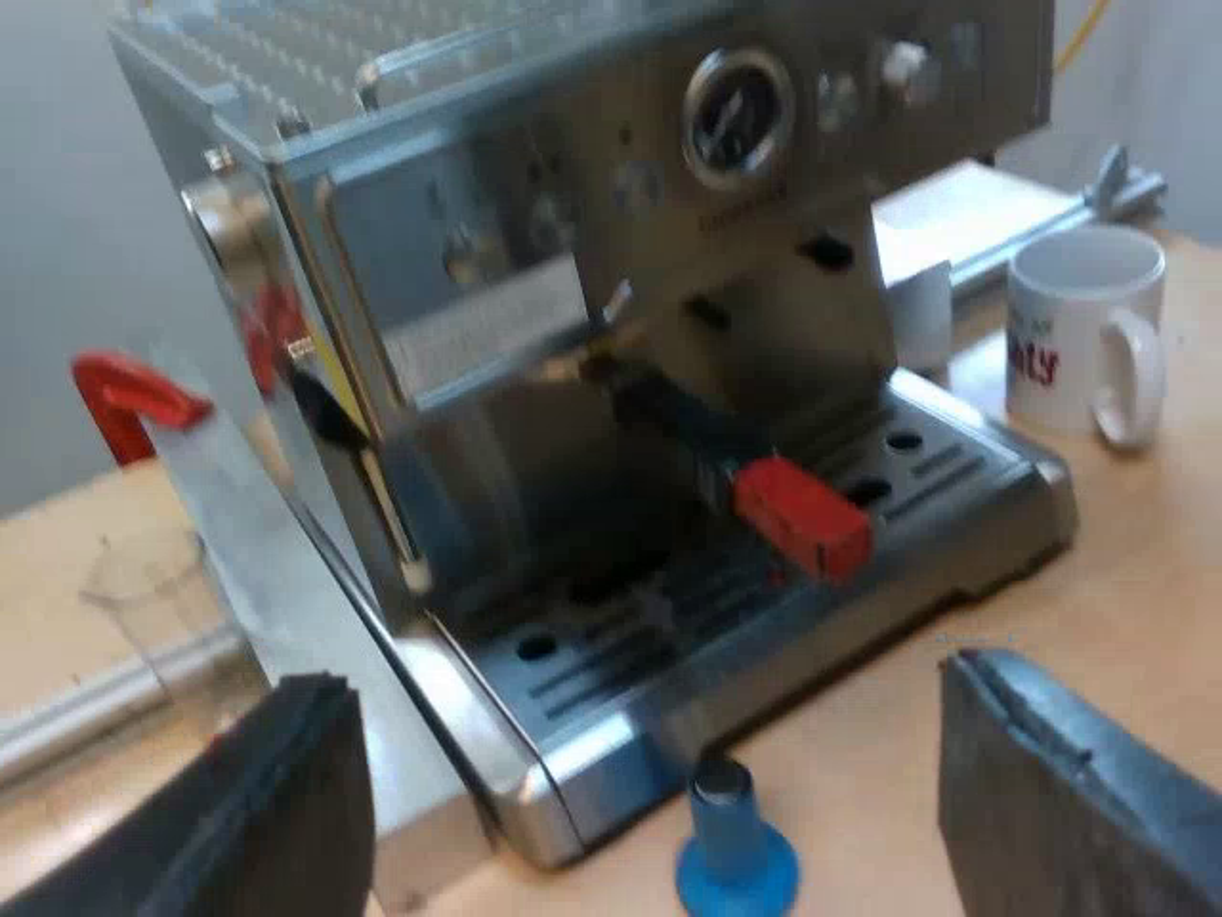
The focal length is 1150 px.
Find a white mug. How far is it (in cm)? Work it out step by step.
Position in the image: (1089, 335)
Endpoints: (1084, 431), (1089, 225)
Size in pixels = √((1089 - 1084)² + (431 - 225)²) = 206 px
Actual size ≈ 12.0 cm
Distance = focal length × actual size / size in pixels = 1150 × 12.0 / 206 = 67.0 cm
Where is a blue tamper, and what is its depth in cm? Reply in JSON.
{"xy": [736, 860], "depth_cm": 44.8}
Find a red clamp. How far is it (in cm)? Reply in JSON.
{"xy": [134, 390], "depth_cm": 76.8}
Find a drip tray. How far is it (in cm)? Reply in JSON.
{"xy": [955, 478], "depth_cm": 57.2}
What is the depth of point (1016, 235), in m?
0.81
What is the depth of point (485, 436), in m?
0.53
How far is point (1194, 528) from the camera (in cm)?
59.8
